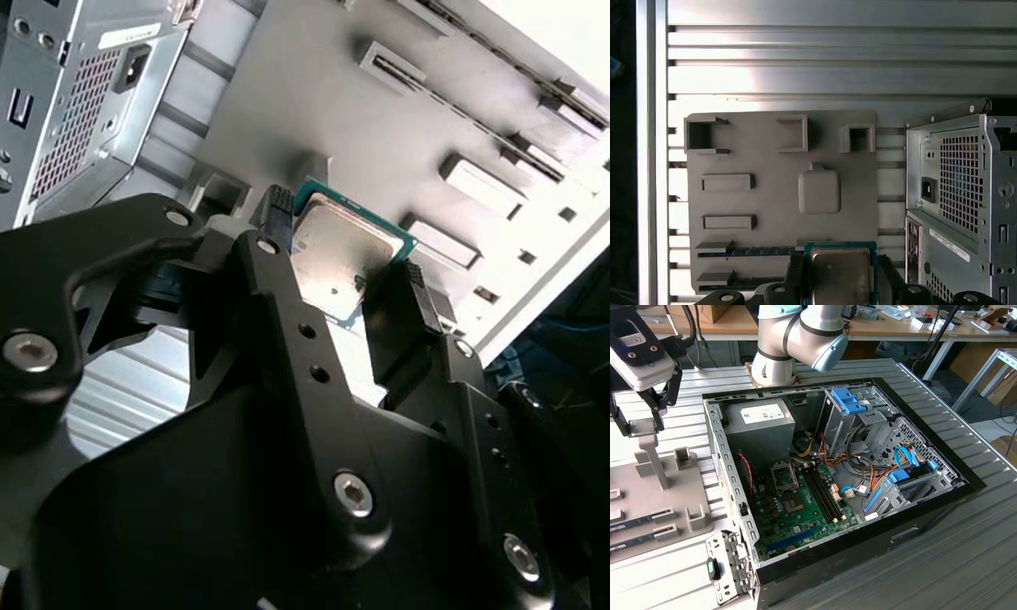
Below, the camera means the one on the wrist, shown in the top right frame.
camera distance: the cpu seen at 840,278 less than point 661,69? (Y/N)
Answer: Y
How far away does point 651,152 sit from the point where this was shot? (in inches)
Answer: Maybe 14.0 inches.
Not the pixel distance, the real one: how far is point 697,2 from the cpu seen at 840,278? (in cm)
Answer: Approximately 34.6 centimetres.
